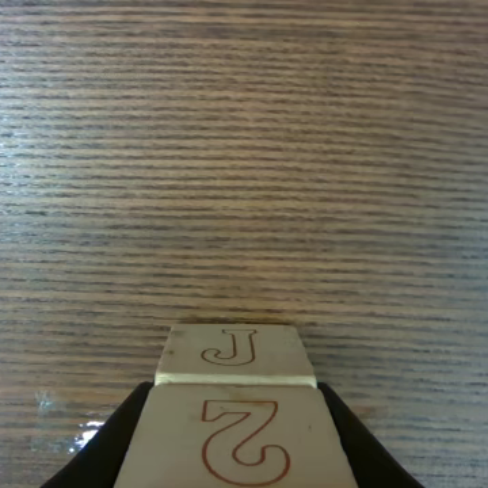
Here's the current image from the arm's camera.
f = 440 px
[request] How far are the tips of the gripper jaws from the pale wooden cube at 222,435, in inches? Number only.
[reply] 1.1
